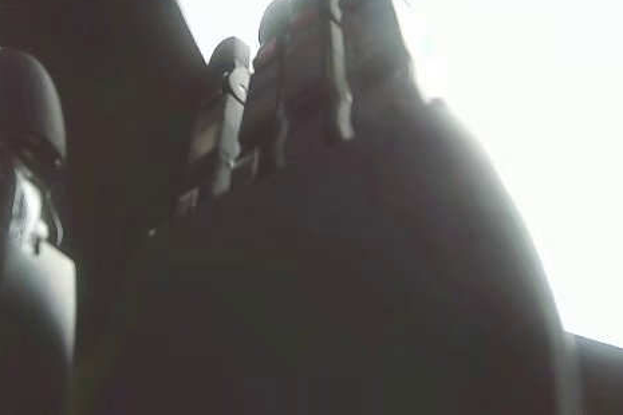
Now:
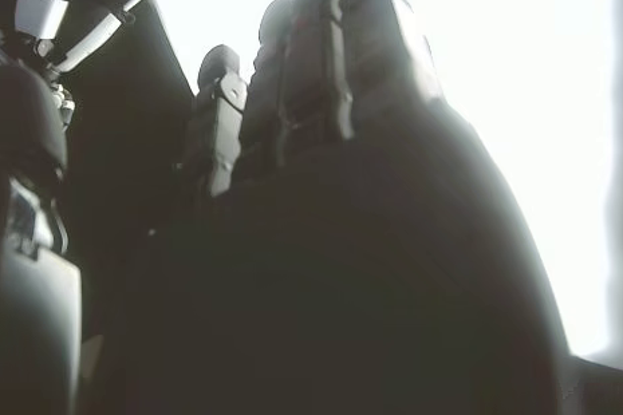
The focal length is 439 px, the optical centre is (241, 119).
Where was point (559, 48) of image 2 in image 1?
[603, 13]
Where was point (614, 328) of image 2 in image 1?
out of view
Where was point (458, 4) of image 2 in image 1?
out of view
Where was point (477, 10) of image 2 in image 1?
out of view
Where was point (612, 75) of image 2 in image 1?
out of view
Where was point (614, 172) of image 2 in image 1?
out of view
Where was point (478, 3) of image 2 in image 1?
out of view
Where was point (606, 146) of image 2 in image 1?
out of view
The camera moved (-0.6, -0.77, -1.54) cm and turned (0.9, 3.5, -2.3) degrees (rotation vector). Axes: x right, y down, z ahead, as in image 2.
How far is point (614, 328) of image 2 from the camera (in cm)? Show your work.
In image 1: out of view, so can't triangulate
Estimated depth ≈ 59.1 cm
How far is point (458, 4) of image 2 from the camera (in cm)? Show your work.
In image 1: out of view, so can't triangulate
Estimated depth ≈ 46.5 cm
